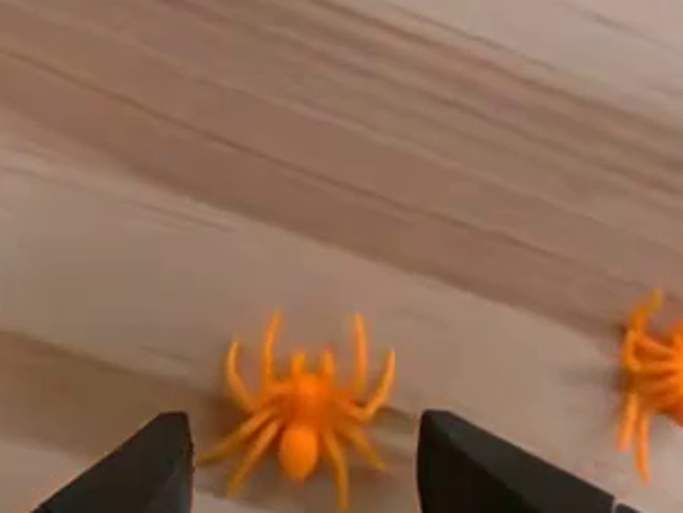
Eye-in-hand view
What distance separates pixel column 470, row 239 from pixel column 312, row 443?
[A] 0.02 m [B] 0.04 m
B
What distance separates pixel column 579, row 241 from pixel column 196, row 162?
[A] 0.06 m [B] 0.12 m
A
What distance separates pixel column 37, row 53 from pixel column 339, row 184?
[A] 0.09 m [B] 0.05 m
B
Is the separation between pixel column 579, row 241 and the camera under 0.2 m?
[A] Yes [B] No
A
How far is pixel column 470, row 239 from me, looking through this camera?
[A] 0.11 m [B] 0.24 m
A
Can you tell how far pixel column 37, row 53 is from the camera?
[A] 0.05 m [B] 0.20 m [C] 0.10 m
C
